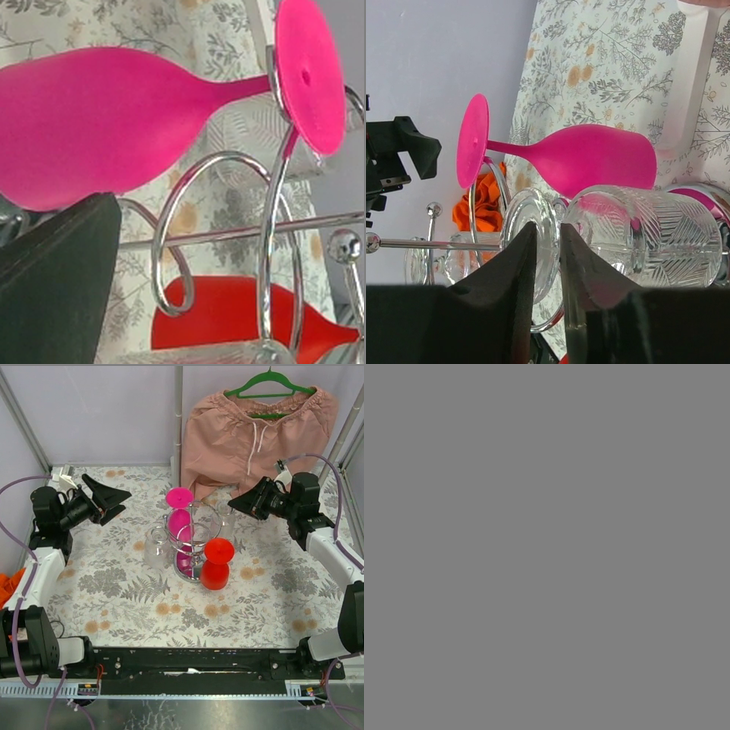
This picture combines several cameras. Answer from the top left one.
The picture puts the spot at 231,322 at a depth of 16 in.
Measured point to point, the spot at 359,354 and the spot at 294,128 are 4 in apart.
The depth at the spot at 294,128 is 10 in.
In this image, the depth of the spot at 359,354 is roughly 10 in.
Depth-wise, the spot at 220,254 exceeds the spot at 119,185 by 13 in.
Looking at the spot at 282,68 and the spot at 63,182, what sits nearer the lens is the spot at 282,68.
